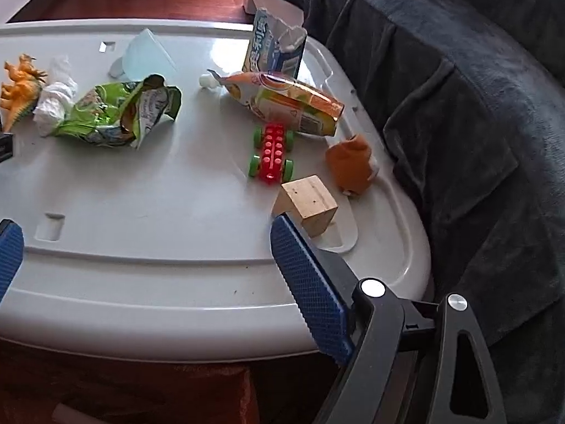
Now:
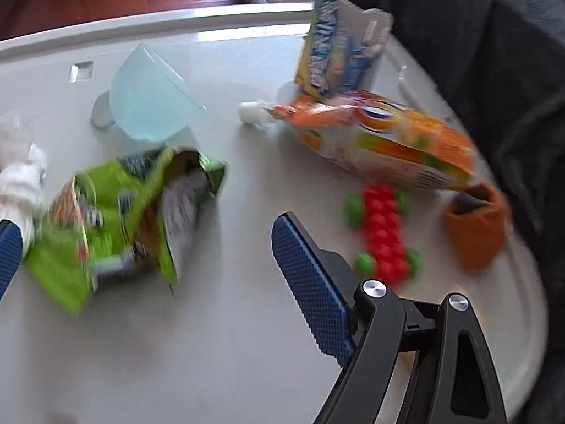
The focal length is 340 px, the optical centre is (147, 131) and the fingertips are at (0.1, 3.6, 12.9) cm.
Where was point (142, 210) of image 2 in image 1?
[129, 102]
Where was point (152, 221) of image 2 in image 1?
[133, 112]
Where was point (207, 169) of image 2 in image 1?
[166, 86]
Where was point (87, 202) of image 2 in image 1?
[100, 99]
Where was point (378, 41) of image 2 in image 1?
[292, 43]
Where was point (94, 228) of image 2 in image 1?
[101, 110]
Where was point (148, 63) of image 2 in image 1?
[147, 37]
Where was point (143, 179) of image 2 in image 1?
[132, 91]
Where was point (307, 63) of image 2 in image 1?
[249, 57]
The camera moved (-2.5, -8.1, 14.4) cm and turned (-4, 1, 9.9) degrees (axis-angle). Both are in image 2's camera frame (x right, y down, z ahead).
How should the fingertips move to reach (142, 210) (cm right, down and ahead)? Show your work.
Match in image 1: (129, 102)
Lens distortion: small
With the camera's turn undone = (129, 102) rotated by (4, -1, -9.9) degrees = (116, 82)
Disparity in y = 82 − 210 = -128 px
Pixels from centre = 82 − 131 = -49 px
Depth = (focal length × move down − pixels from centre × move ahead) / disparity = (340 × (-8.1) − (-49) × 14.4) / (-128) = (-2754 − (-705.6)) / (-128) = -2048.4 / (-128) = 16.0 cm
Right of the camera = (x − centre x) × depth / focal length = (142 − 147) × 16.0 / 340 = -0.2 cm
Down from the camera = (y − centre y) × depth / focal length = (210 − 131) × 16.0 / 340 = 3.7 cm
From the fingertips = (right, down, depth) − fingertips = (-0.2, 3.7, 16.0) − (0.1, 3.6, 12.9) = (-0.3, 0.1, 3.1) cm
Would closing now pinch that exact spot? no
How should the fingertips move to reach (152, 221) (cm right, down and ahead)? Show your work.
Match in image 1: (133, 112)
Lens distortion: small
With the camera's turn undone = (133, 112) rotated by (4, -1, -9.9) degrees = (122, 91)
Disparity in y = 91 − 221 = -130 px
Pixels from centre = 91 − 131 = -40 px
Depth = (focal length × move down − pixels from centre × move ahead) / disparity = (340 × (-8.1) − (-40) × 14.4) / (-130) = (-2754 − (-576)) / (-130) = -2178 / (-130) = 16.8 cm
Right of the camera ≈ 0.2 cm
Down from the camera ≈ 4.6 cm
From the fingertips = (right, down, depth) − fingertips = (0.2, 4.6, 16.8) − (0.1, 3.6, 12.9) = (0.1, 1.0, 3.9) cm
Would closing now pinch that exact spot? no
